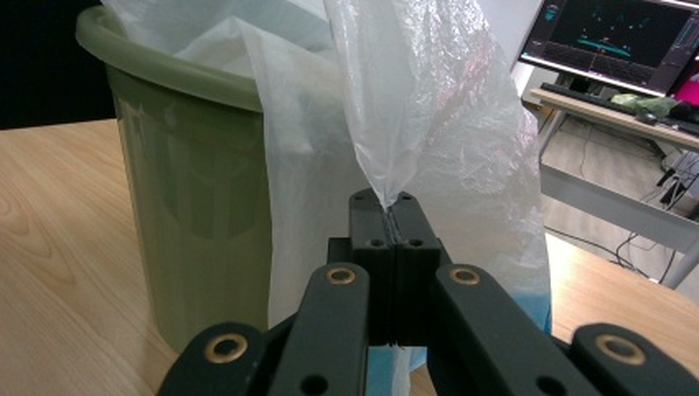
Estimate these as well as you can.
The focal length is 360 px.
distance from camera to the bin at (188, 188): 16.3cm
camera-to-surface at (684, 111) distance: 139.2cm
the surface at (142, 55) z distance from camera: 13.0cm
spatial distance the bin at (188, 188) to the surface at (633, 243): 259.0cm
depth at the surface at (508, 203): 14.8cm
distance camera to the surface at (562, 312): 38.2cm
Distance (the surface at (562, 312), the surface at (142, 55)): 43.4cm
